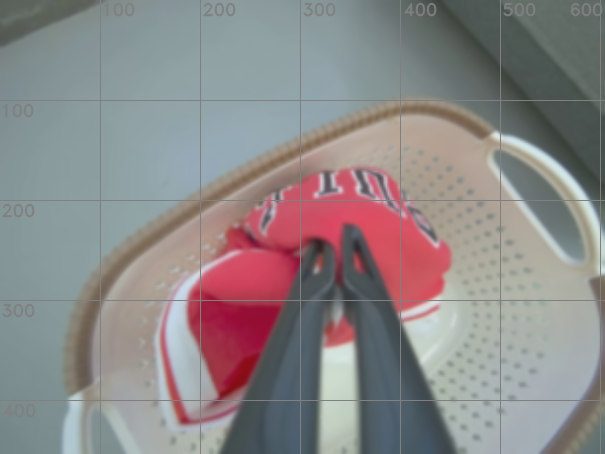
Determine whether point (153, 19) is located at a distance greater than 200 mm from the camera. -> yes
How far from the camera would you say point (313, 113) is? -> 345 mm
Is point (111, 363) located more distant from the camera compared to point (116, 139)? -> no
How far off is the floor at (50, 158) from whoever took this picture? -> 320 mm
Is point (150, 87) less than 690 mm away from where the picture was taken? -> yes
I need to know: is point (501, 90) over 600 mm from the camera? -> no
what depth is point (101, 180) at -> 318 mm
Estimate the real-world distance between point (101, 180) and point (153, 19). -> 205 mm
